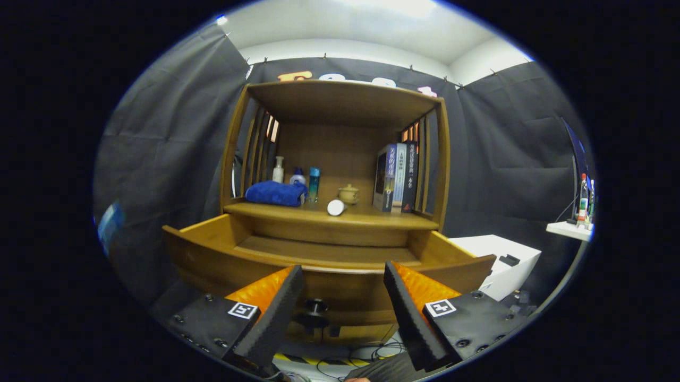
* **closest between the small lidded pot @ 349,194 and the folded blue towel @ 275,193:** the folded blue towel
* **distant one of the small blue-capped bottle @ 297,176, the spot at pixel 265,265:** the small blue-capped bottle @ 297,176
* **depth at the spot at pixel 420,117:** 50.9 centimeters
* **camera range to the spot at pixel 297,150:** 73.0 centimeters
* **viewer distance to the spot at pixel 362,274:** 15.6 centimeters
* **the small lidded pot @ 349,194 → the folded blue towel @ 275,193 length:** 27.1 centimeters
